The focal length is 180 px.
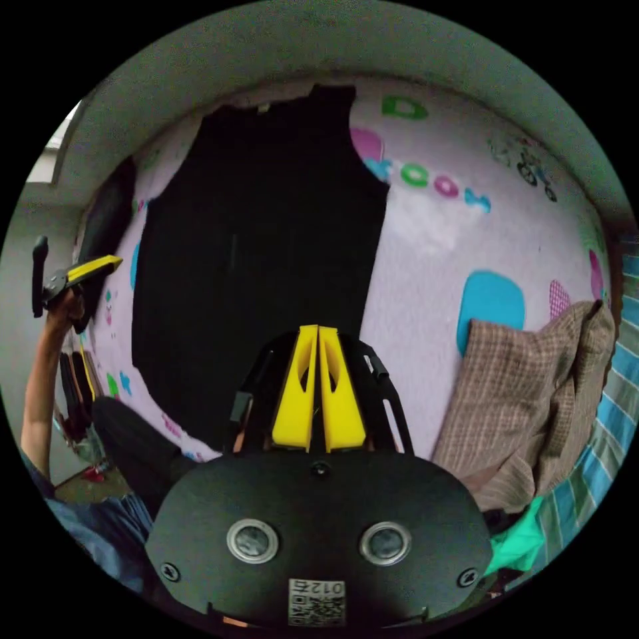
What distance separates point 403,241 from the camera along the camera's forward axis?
0.18 meters

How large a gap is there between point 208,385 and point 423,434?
30.8 centimetres

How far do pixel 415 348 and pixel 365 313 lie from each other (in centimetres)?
6.8

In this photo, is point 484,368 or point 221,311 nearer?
point 484,368

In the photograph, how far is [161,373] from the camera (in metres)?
0.26

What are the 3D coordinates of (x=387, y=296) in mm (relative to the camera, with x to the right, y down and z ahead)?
(70, -30, 186)

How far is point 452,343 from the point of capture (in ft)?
0.58

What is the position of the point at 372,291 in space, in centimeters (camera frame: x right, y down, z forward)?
(5.4, -3.5, 18.8)

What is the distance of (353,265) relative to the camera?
18.9cm

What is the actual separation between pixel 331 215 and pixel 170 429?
1.621 ft

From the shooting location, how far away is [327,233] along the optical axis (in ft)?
0.62

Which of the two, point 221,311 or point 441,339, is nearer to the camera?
point 441,339

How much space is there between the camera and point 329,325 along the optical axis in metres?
0.20

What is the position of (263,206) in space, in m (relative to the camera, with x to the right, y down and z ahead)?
(-0.072, -0.148, 0.199)

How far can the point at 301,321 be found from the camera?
20.3 centimetres

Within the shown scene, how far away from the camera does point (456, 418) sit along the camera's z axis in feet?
0.58

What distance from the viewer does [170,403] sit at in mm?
270

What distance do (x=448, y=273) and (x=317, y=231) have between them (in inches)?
5.99

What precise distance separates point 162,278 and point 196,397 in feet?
0.68

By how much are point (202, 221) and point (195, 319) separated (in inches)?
5.80

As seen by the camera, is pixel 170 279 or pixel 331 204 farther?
pixel 170 279
